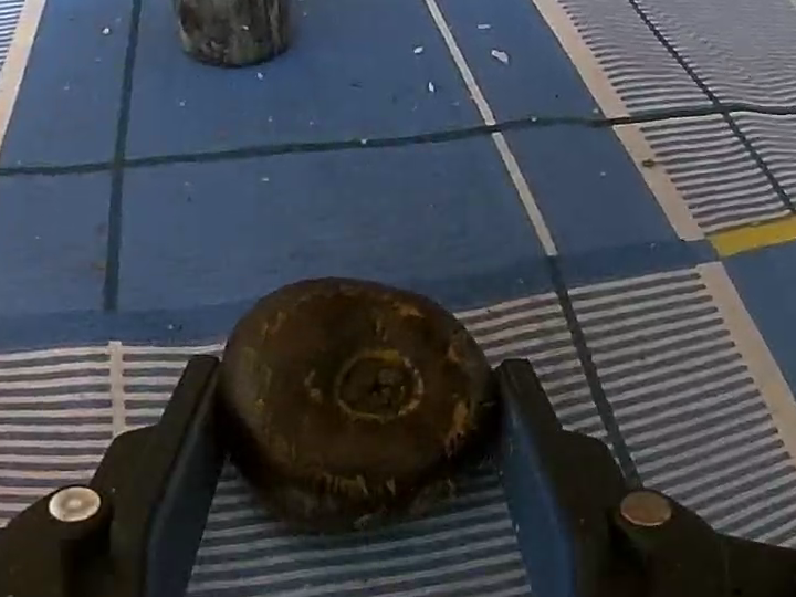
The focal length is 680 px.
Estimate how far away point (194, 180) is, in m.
0.16
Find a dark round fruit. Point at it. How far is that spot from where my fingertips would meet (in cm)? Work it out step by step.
Where the fingertips would meet: pixel (355, 375), depth ≈ 13.1 cm
Dark round fruit: pixel (358, 397), depth ≈ 10.1 cm
Ahead = object depth − fingertip depth = 10.1 − 13.1 = -3.0 cm
Right of the fingertips ≈ 0.1 cm
Down from the fingertips ≈ -0.4 cm
Straight-line distance = √(ahead² + right² + down²) = √((-3.0)² + 0.1² + (-0.4)²) = 3.0 cm
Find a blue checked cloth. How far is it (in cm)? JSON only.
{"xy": [690, 158], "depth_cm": 17.2}
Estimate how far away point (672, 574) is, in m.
0.06
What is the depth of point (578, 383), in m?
0.13
